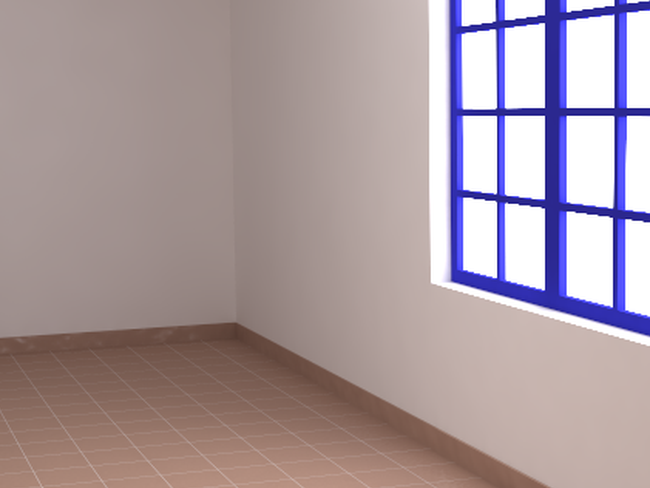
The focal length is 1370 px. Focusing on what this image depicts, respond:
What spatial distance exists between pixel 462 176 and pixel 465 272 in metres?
0.40

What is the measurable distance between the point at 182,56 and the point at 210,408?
2.64m

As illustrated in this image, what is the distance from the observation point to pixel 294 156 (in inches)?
293

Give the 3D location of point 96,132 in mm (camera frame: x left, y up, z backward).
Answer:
(1392, 682, -8270)

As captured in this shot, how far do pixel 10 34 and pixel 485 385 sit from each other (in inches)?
160

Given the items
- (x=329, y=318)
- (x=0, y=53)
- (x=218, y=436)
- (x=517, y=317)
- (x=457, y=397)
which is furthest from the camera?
(x=0, y=53)

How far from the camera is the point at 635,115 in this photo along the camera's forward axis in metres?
4.47

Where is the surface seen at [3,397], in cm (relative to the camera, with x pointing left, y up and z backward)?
(165, -79, -695)

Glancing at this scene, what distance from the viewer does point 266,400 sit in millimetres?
6832

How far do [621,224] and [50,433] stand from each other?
2.89m

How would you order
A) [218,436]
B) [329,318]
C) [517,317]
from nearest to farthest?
[517,317], [218,436], [329,318]

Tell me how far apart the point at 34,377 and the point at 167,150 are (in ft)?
5.73

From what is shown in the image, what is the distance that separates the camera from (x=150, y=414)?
6.54 meters

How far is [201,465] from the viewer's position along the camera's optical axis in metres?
5.61

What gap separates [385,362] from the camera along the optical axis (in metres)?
6.34

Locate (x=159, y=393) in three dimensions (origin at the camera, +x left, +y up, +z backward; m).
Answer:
(0.85, -0.77, -7.04)

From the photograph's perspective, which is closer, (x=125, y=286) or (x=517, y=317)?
(x=517, y=317)

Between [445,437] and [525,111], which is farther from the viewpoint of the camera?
[445,437]

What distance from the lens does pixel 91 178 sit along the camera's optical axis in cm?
828

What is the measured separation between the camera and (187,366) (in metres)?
7.73

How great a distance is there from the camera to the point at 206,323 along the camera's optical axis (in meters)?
8.62

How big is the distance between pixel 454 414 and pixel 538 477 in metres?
0.71

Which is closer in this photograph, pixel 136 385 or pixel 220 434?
pixel 220 434
